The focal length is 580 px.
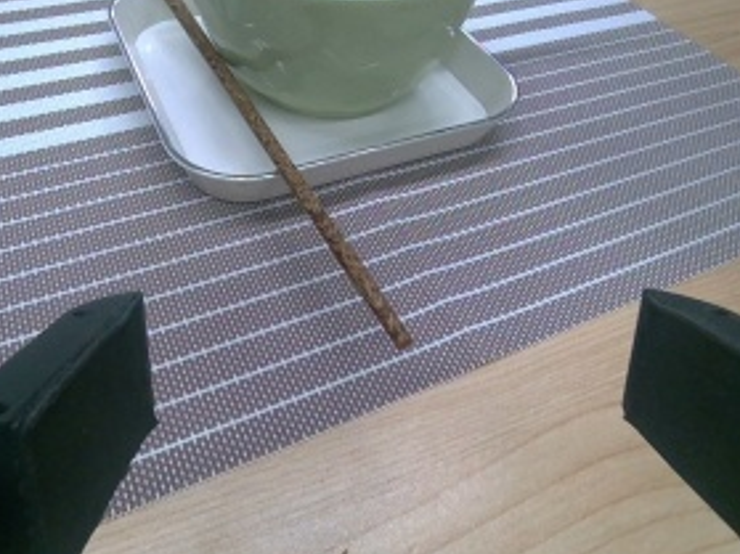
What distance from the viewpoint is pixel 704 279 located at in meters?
0.221

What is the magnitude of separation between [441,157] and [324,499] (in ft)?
0.489

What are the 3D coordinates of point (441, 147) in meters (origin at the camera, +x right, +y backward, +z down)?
(0.028, -0.236, -0.052)

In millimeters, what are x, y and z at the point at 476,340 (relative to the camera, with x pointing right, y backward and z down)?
(34, -189, 21)

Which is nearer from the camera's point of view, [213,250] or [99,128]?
[213,250]

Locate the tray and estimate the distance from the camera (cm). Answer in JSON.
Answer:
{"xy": [202, 115], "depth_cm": 23.9}

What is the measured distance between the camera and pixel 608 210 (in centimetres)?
23.7

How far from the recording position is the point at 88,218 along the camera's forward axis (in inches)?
7.87

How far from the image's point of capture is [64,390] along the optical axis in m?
0.066

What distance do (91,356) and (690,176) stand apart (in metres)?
0.261

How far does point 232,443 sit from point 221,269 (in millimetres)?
63

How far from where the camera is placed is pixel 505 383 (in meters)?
0.182

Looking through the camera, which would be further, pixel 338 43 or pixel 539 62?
pixel 539 62

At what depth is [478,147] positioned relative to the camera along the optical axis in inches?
9.94

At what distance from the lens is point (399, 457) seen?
0.162 metres

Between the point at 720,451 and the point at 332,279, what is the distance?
0.136m

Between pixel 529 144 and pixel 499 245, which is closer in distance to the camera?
pixel 499 245

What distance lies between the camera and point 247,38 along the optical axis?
0.205 metres
